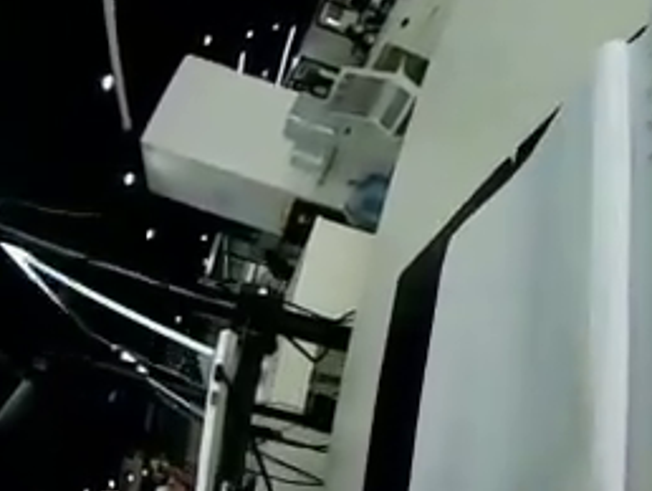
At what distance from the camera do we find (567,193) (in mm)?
176

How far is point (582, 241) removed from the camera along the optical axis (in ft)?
0.494

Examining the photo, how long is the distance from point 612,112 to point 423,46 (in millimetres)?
2780

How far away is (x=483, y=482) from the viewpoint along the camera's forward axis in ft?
0.581

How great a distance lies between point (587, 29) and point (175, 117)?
4821mm

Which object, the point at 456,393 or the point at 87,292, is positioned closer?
the point at 456,393

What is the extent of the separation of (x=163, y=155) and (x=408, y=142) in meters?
4.397

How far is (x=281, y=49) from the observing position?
214.04 inches

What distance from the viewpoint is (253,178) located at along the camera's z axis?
4.508m

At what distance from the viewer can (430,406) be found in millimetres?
266

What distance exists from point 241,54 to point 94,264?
17.193 ft

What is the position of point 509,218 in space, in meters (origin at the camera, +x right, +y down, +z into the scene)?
(0.084, -0.013, 0.236)

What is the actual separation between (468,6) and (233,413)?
0.551 metres

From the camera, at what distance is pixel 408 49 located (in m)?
2.790

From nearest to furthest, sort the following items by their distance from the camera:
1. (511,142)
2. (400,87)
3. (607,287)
(607,287) < (511,142) < (400,87)

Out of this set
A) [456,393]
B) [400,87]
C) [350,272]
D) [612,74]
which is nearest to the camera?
[612,74]

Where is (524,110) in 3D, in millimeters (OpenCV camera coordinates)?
(107, -78, 278)

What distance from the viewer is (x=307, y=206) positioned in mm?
4610

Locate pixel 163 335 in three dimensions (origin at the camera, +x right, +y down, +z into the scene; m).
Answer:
(-0.168, 0.082, 0.514)

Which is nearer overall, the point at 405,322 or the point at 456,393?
the point at 456,393

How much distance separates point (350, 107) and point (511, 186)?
10.788 ft

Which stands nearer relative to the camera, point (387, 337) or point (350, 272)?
point (387, 337)

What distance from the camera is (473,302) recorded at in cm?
24.7
